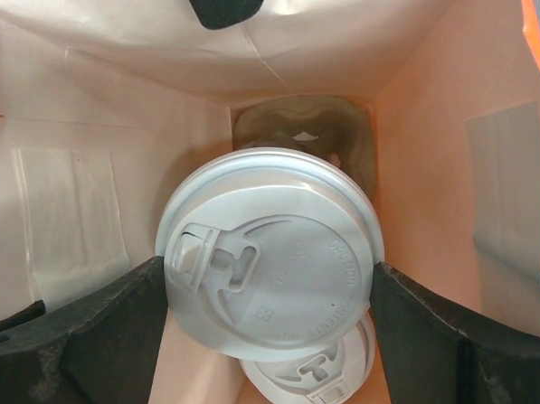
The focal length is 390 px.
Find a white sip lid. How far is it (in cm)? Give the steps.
Pixel: (270, 246)
Edge pixels: (165, 281), (378, 225)
Apparent size = sqrt((378 - 165)^2 + (281 - 225)^2) = 220 px
True size: about 7.8 cm
Distance from the camera = focal length * true size / apparent size = 390 * 7.8 / 220 = 13.8 cm
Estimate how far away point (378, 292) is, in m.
0.134
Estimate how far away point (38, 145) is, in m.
0.120
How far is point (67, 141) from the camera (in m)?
0.130
